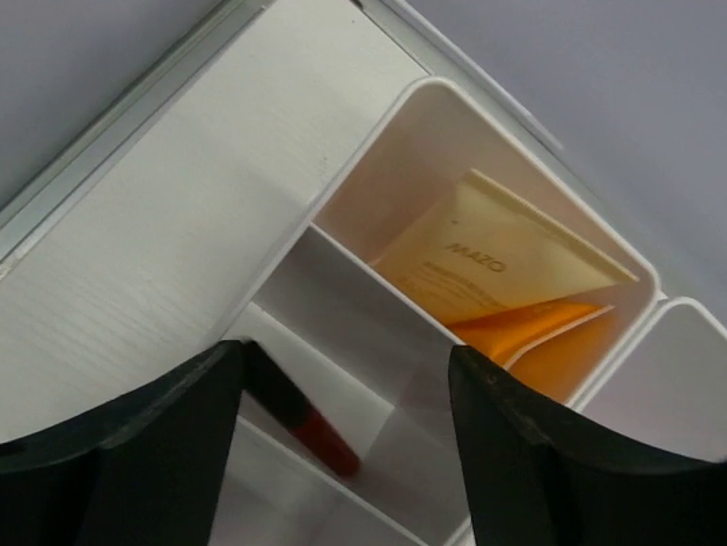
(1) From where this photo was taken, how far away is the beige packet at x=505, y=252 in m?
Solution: 0.143 m
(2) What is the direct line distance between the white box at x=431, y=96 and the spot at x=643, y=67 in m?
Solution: 0.194 m
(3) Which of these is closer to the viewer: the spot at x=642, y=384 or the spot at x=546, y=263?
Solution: The spot at x=546, y=263
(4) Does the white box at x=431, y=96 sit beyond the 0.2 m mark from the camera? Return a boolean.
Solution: False
